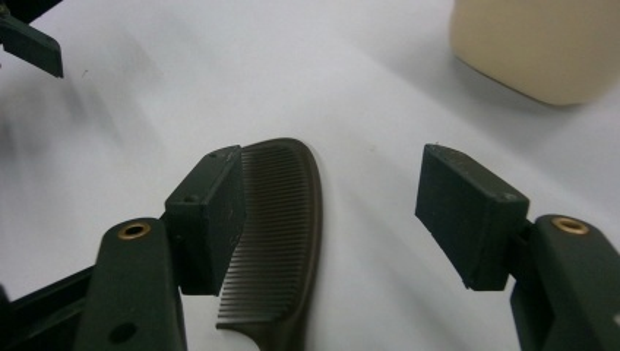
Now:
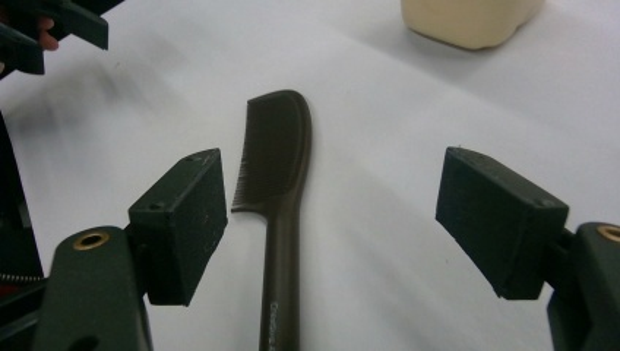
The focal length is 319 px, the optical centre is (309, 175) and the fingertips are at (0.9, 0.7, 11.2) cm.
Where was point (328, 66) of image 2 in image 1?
[345, 104]
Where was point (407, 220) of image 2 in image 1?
out of view
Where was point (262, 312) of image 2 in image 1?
out of view
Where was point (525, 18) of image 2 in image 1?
out of view
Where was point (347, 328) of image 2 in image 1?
out of view
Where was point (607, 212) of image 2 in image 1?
out of view
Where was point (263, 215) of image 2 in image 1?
[256, 343]
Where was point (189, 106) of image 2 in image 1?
[167, 145]
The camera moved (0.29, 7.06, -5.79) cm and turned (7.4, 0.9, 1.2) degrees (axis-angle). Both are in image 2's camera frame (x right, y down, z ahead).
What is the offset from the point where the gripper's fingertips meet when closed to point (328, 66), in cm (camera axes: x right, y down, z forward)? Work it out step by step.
Match in image 1: (345, 104)
Lens distortion: small
Corrected for the turn = (345, 104) rotated by (-7.4, -0.9, -1.2) degrees = (338, 146)
Shift in y = 146 − 66 = 80 px
Pixels from centre = 146 − 175 = -29 px
Depth = (focal length × move down − pixels from centre × move ahead) / shift = (319 × 7.06 − (-29) × (-5.79)) / 80 = (2252.14 − 167.91) / 80 = 2084.23 / 80 = 26.1 cm
Right of the camera = (x − centre x) × depth / focal length = (328 − 309) × 26.1 / 319 = 1.6 cm
Down from the camera = (y − centre y) × depth / focal length = (66 − 175) × 26.1 / 319 = -8.9 cm
Offset = (right, down, depth) − fingertips = (1.6, -8.9, 26.1) − (0.9, 0.7, 11.2) = (0.7, -9.6, 14.9) cm
Between the fingers? no
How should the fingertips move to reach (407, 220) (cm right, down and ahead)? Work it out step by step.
Match in image 1: out of view, so can't triangulate
Depth ≈ 17.3 cm
Right of the camera = (x − centre x) × depth / focal length = (407 − 309) × 17.3 / 319 = 5.3 cm
Down from the camera = (y − centre y) × depth / focal length = (220 − 175) × 17.3 / 319 = 2.4 cm
Offset = (right, down, depth) − fingertips = (5.3, 2.4, 17.3) − (0.9, 0.7, 11.2) = (4.4, 1.7, 6.1) cm
Between the fingers? no
